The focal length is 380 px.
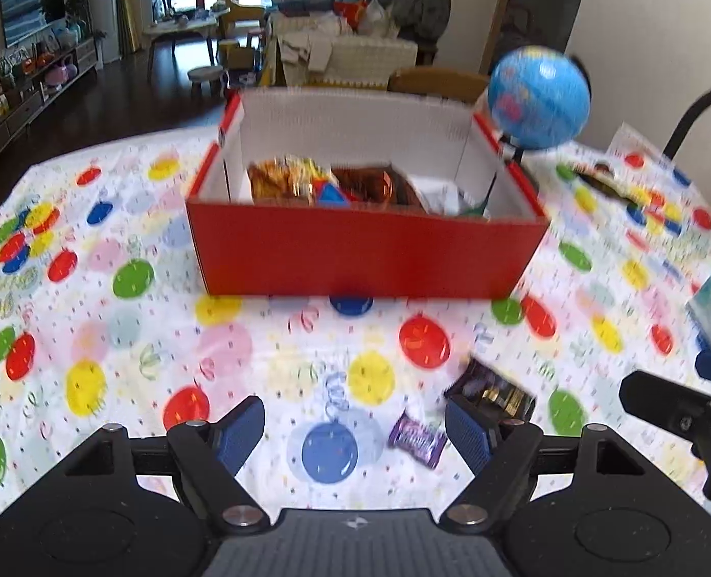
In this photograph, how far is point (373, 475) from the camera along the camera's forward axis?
23.6 centimetres

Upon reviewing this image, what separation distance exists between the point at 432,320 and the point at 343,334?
0.080 m

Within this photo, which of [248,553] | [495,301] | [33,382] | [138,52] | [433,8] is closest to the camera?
[248,553]

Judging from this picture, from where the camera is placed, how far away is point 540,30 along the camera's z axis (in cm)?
351.7

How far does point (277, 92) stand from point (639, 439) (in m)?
0.511

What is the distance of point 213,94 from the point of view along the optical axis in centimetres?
241.3

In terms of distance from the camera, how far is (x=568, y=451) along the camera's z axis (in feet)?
0.266

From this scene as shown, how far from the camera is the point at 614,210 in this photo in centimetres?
51.5

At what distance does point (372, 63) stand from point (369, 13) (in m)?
0.407

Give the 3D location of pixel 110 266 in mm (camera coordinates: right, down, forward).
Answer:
(-246, -25, 328)

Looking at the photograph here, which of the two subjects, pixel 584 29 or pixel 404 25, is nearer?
pixel 584 29

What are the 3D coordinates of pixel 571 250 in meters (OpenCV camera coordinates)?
(0.270, -0.050, 0.425)

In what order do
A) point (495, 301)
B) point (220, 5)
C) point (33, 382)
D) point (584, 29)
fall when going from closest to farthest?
point (33, 382) < point (495, 301) < point (584, 29) < point (220, 5)

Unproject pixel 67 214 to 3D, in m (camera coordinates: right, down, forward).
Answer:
(-0.360, -0.099, 0.374)

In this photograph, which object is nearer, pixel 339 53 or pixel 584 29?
pixel 584 29

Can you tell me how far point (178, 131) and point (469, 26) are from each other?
190.6 cm

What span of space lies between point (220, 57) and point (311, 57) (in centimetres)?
173.3

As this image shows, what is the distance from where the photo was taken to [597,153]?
0.634 meters

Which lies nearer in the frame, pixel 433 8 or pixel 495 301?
pixel 495 301

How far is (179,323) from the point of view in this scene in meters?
0.297

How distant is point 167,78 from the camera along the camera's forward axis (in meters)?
2.647

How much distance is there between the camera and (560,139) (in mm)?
399

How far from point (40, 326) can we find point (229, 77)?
8.659ft
